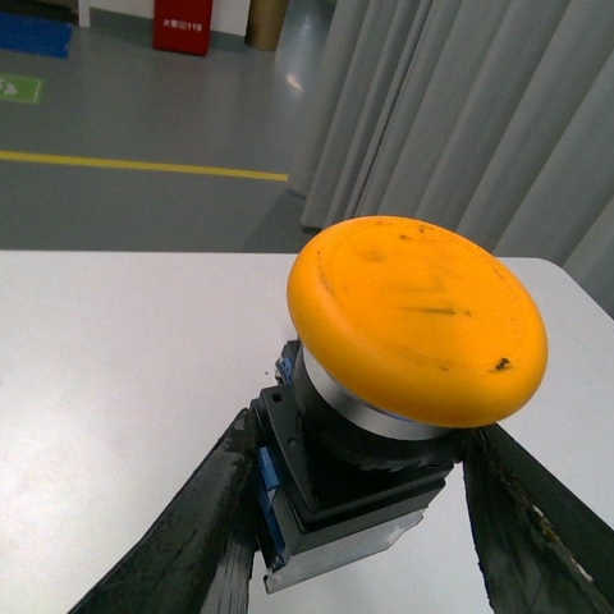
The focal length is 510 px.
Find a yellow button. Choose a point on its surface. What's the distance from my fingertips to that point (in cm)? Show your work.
Where the fingertips would meet: at (346, 426), depth ≈ 10.0 cm
Yellow button: at (415, 312), depth ≈ 6.9 cm
Forward = object depth - fingertip depth = 6.9 - 10.0 = -3.1 cm
Right of the fingertips ≈ 0.7 cm
Down from the fingertips ≈ -2.2 cm
Straight-line distance = √(forward² + right² + down²) = √((-3.1)² + 0.7² + (-2.2)²) = 3.9 cm
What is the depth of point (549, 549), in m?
0.06
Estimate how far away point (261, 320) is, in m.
0.41
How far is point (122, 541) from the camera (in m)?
0.26
